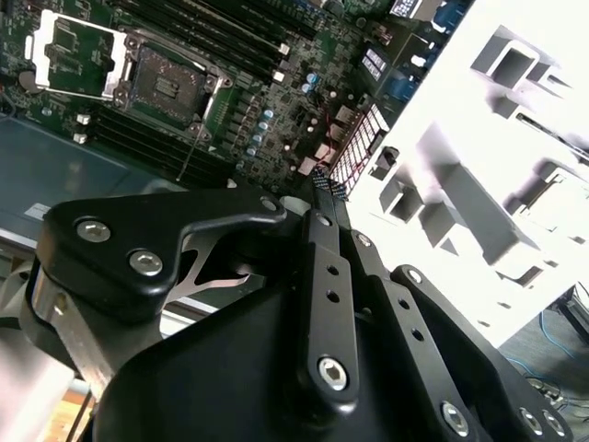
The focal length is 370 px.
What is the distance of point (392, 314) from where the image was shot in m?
0.087

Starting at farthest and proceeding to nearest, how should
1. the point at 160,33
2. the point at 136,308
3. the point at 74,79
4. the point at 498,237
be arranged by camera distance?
the point at 74,79
the point at 160,33
the point at 498,237
the point at 136,308

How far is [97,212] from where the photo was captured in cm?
7.8

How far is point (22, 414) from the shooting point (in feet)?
1.248

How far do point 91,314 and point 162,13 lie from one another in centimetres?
30.1

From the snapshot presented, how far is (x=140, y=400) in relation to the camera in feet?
0.169

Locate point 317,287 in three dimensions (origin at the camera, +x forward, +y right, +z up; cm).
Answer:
(8.4, 0.6, -1.6)

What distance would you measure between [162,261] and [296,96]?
282mm

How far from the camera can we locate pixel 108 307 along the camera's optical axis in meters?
0.068

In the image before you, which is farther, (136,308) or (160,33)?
(160,33)

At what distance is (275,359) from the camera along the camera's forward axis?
0.225ft

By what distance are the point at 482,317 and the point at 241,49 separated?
17.74 inches

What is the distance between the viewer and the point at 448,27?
0.190 metres

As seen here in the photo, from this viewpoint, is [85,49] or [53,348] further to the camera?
[85,49]

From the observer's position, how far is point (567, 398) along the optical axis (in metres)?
1.913

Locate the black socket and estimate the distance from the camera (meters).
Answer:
[170, 85], 0.326 meters

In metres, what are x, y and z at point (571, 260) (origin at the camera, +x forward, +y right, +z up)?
(0.438, 0.339, -0.050)

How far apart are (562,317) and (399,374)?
1.977 meters
